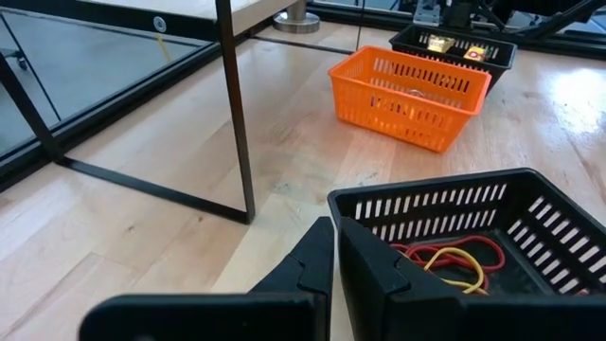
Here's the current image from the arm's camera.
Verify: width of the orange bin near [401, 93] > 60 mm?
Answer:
Yes.
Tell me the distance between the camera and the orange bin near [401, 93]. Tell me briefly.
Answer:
About 302 mm from the camera.
